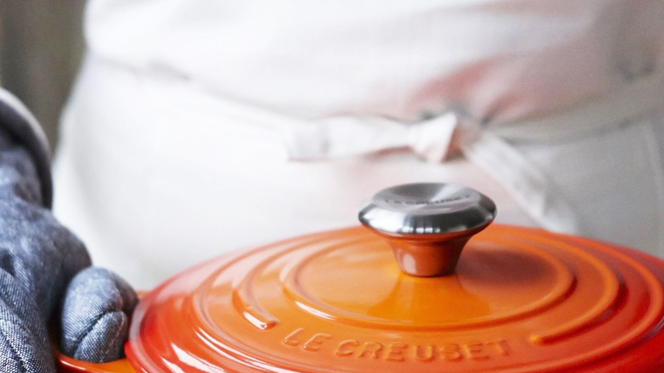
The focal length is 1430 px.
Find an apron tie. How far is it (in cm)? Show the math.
Pixel: (436, 150)
Edges: (289, 119), (561, 191)
Span in the image = sqrt((561 - 289)**2 + (191 - 119)**2) = 281 px
True span ~ 14.7 cm
Depth = focal length * true span / span in the image = 1430 * 14.7 / 281 = 74.8 cm
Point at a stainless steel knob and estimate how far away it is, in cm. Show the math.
Pixel: (427, 223)
Edges: (364, 224), (491, 221)
Span in the image = sqrt((491 - 364)**2 + (224 - 221)**2) = 127 px
True span ~ 5.3 cm
Depth = focal length * true span / span in the image = 1430 * 5.3 / 127 = 59.7 cm
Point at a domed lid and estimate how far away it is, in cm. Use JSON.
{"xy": [428, 329], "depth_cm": 57.1}
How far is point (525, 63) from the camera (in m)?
0.735
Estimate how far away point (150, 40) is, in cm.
78.2
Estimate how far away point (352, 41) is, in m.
0.735
